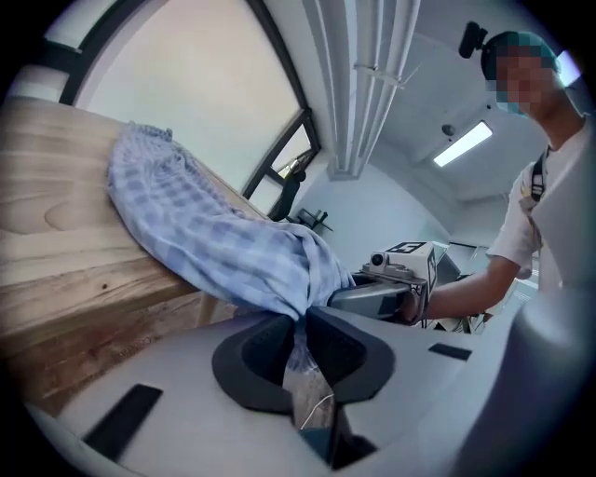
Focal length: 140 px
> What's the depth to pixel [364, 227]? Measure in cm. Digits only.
294.7
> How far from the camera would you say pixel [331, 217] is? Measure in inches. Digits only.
122.2
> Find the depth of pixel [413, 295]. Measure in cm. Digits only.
13.6
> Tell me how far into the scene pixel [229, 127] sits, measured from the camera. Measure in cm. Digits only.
90.9
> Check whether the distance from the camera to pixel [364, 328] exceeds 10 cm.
No
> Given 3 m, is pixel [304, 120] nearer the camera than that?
Yes
